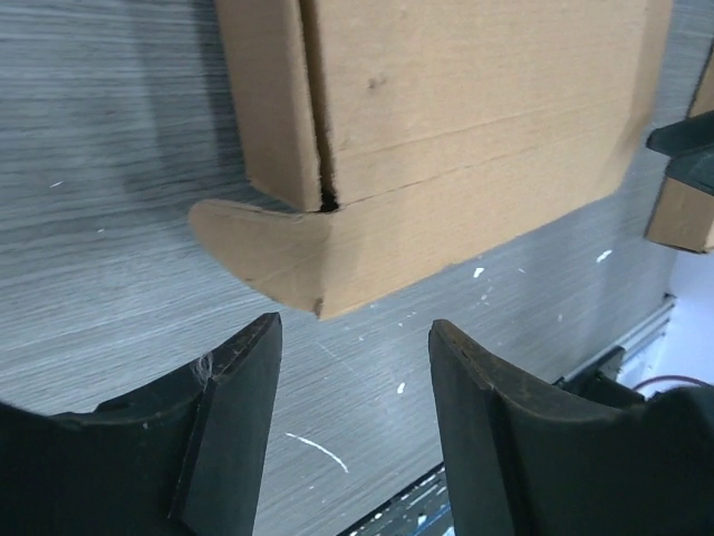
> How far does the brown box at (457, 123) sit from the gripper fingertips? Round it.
It measures 9 centimeters.
